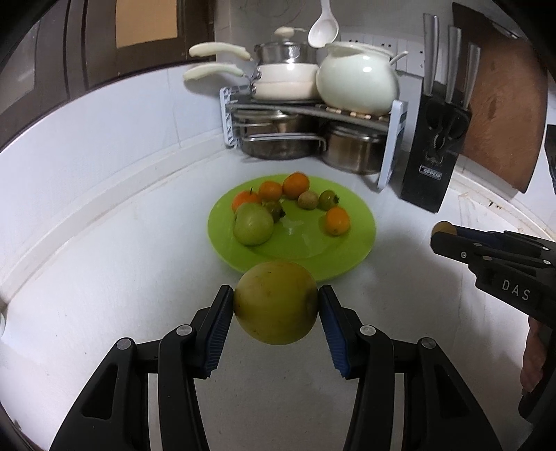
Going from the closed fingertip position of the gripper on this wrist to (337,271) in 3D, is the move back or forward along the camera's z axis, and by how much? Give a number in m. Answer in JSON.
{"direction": "forward", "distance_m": 0.077}

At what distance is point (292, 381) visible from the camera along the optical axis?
145mm

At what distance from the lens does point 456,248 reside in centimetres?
11.6

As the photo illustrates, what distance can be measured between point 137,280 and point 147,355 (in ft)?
0.67

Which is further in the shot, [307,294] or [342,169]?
[342,169]

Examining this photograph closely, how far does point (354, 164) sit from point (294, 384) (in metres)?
0.39

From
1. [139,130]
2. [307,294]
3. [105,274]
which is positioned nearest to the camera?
[307,294]

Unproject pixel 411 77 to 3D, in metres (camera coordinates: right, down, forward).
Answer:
(0.310, -0.364, 0.313)

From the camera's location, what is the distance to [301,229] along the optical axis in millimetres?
277

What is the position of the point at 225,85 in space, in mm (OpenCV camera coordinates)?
(-127, -382, 435)

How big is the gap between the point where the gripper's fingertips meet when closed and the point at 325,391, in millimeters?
101

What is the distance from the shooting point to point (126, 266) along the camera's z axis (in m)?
0.24

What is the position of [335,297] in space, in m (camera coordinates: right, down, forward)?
(0.028, 0.029, 0.096)

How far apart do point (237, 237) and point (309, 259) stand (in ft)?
0.28

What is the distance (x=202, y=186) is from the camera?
0.38 metres

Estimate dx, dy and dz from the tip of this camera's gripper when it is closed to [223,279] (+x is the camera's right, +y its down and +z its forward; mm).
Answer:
(-56, 14, 95)

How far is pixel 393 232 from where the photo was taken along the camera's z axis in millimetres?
276

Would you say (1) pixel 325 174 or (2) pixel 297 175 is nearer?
(2) pixel 297 175

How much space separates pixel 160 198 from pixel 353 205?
338 millimetres

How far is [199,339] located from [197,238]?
223 mm

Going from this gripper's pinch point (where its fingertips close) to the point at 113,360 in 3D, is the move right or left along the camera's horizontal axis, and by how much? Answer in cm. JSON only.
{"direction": "left", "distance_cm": 5.7}

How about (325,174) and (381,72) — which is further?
(325,174)

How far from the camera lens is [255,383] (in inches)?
5.69

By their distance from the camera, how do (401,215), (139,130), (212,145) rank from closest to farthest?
(401,215), (139,130), (212,145)

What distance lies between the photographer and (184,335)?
0.07 metres

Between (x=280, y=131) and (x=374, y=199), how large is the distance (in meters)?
0.23

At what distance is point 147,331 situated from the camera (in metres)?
0.17
